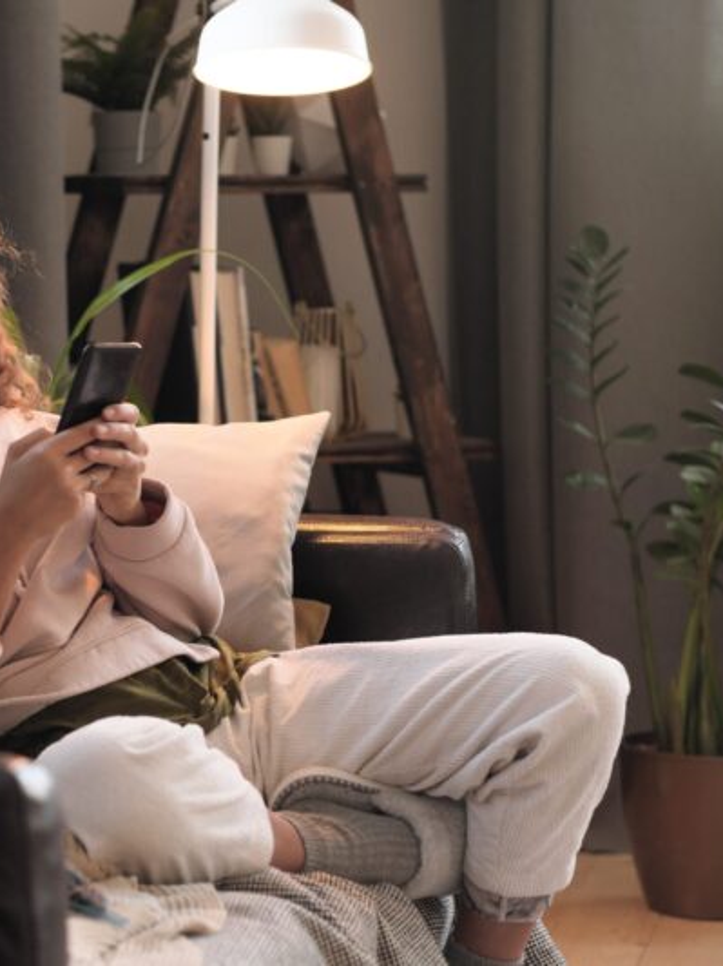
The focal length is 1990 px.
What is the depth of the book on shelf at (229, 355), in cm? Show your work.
Edges: (219, 270), (233, 423)
Physical span: about 26.0 cm
Span in pixels = sqrt((233 - 219)^2 + (423 - 270)^2) = 154 px
Distance from the camera = focal length * physical span / span in pixels = 1990 * 26.0 / 154 = 336.0 cm
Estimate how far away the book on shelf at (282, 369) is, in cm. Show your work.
Edges: (273, 335), (290, 416)
Physical span: about 14.3 cm
Span in pixels = sqrt((290 - 273)^2 + (416 - 335)^2) = 83 px
Distance from the camera = focal length * physical span / span in pixels = 1990 * 14.3 / 83 = 342.9 cm
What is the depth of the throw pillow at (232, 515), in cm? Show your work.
Edges: (244, 421), (244, 651)
Physical span: about 27.5 cm
Span in pixels = 651 - 421 = 230 px
Distance from the camera = focal length * physical span / span in pixels = 1990 * 27.5 / 230 = 237.9 cm
